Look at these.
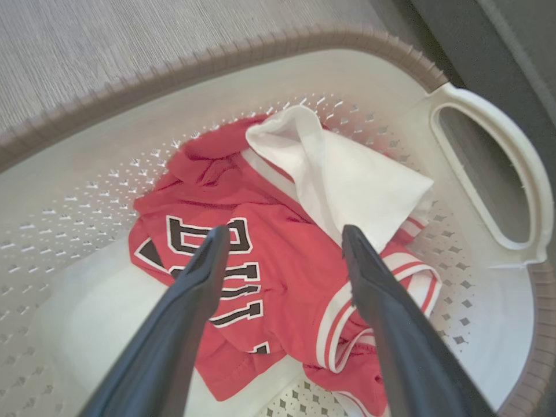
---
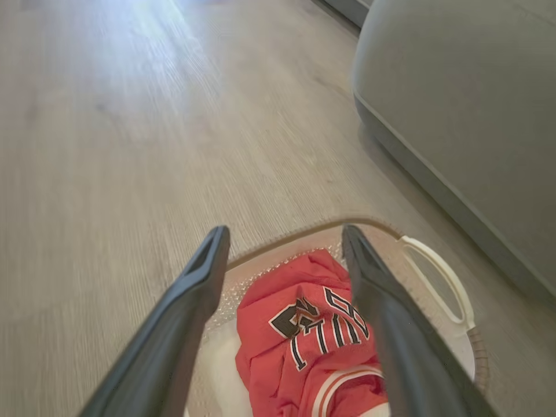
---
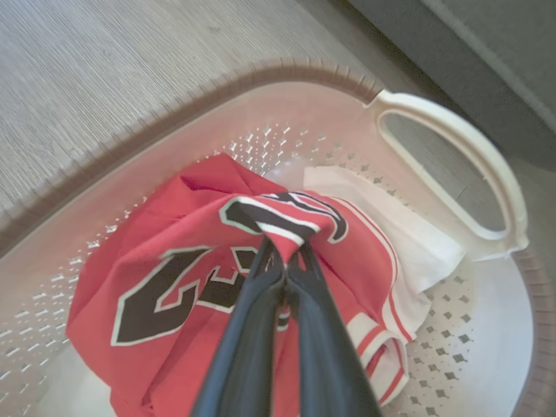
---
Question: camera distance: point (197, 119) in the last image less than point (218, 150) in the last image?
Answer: Yes

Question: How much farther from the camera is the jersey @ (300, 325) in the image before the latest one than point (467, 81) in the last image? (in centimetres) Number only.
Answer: 6.9

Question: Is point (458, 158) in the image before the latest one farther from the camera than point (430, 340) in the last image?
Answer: Yes

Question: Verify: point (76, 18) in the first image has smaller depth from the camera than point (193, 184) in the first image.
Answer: No

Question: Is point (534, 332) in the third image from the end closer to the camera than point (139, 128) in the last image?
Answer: No

